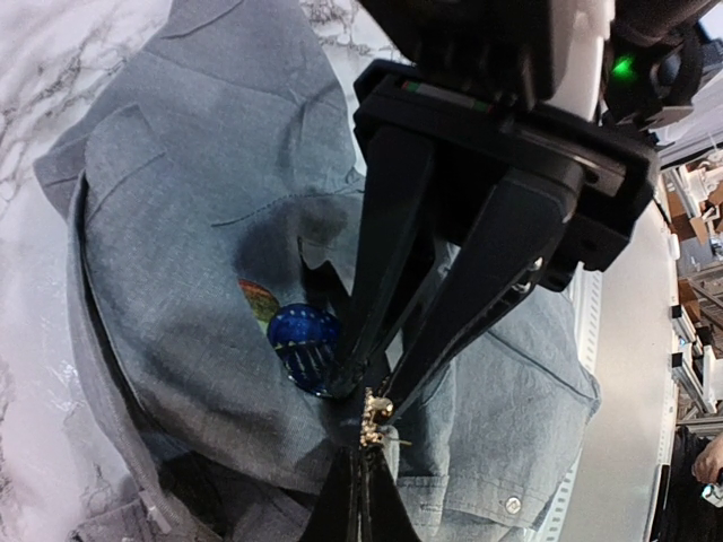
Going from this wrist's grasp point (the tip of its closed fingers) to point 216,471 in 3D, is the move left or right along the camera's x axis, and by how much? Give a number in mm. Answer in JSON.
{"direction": "left", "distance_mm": 46}

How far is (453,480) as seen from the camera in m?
0.216

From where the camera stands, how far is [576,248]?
0.116 metres

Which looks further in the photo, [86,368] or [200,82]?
[200,82]

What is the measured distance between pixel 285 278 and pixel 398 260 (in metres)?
0.100

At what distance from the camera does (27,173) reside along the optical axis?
0.484ft

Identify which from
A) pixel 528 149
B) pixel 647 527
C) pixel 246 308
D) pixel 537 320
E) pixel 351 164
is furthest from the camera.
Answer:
pixel 647 527

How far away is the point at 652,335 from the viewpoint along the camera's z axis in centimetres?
52.4

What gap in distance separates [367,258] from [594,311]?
0.427 metres

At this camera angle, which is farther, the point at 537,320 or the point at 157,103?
the point at 537,320

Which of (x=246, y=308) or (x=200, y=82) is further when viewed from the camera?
(x=200, y=82)

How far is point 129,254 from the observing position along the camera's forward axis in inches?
3.72

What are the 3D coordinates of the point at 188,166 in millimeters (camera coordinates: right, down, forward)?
(-92, -53, 190)

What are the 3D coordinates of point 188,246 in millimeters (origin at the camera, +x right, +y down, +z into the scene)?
(-50, -5, 105)

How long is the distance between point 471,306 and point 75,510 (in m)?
0.199

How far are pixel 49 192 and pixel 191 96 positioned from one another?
4.02 inches

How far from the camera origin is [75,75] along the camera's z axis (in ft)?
0.555

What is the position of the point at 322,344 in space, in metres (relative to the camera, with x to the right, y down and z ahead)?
(-0.014, 0.031, 0.147)

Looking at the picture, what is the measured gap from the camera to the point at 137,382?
3.60 inches

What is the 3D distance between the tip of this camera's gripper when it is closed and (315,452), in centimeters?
1.4

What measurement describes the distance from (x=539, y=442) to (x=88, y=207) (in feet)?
1.049

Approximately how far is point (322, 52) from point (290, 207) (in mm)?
123

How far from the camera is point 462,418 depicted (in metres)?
0.244

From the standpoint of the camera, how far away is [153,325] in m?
0.093

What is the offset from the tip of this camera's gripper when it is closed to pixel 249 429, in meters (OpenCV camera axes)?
(-0.030, -0.007, 0.004)

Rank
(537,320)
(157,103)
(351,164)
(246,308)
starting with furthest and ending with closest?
(537,320) → (351,164) → (157,103) → (246,308)

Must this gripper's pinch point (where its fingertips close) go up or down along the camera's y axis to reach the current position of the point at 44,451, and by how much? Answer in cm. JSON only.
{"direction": "down", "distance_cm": 3.6}
